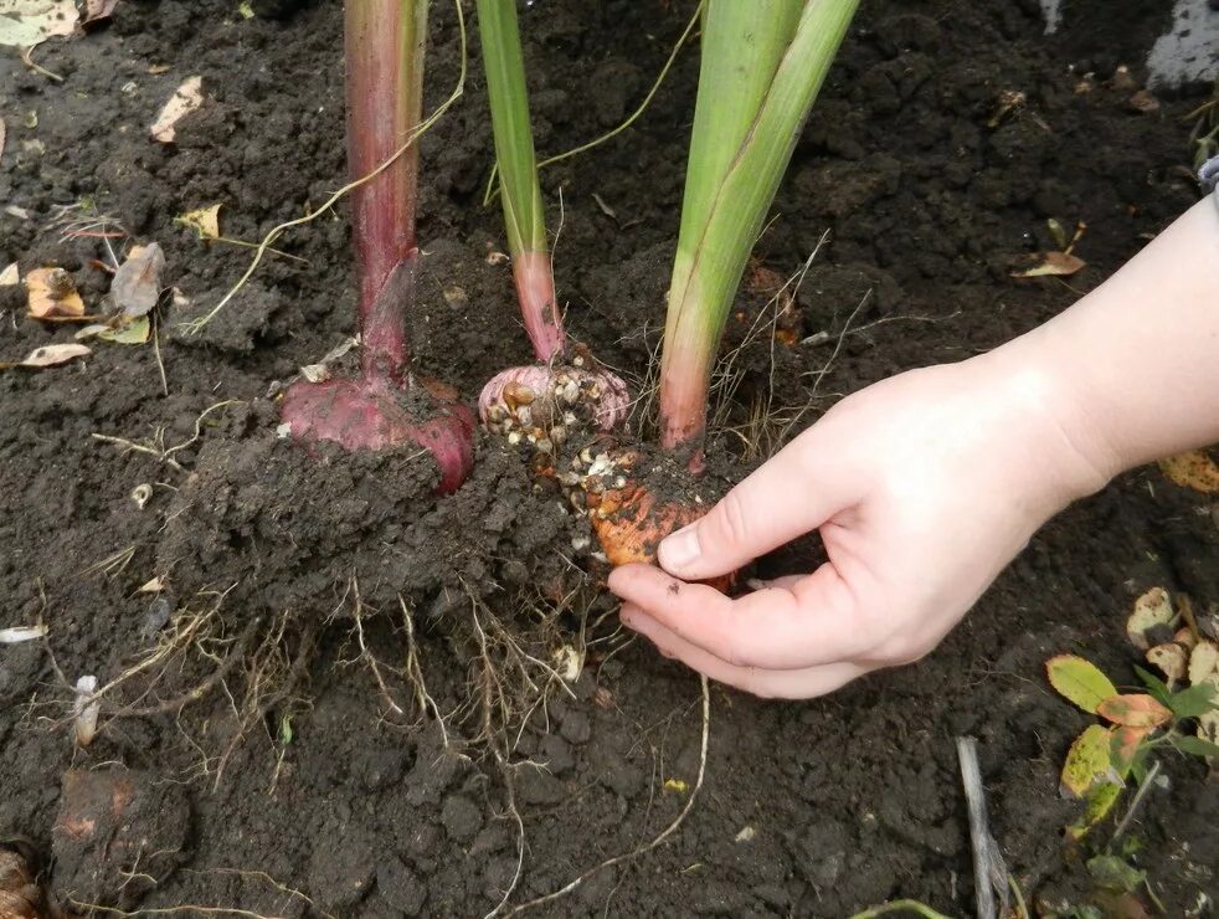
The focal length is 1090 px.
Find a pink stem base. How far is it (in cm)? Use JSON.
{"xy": [384, 420], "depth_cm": 32.7}
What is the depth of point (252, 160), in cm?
41.7
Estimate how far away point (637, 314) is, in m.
0.387
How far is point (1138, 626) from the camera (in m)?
0.355
